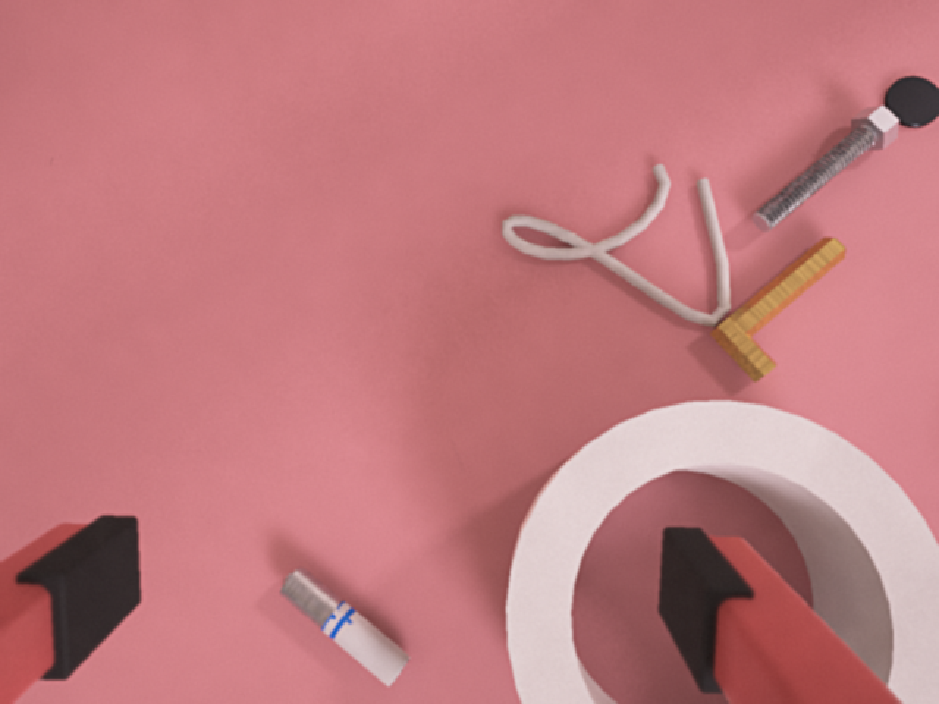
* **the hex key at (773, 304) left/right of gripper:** Right
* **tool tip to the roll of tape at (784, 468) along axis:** 6.7 cm
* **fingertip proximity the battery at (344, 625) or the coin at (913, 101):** The battery
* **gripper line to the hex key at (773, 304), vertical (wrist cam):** 3.4 cm up
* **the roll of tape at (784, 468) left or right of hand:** Right
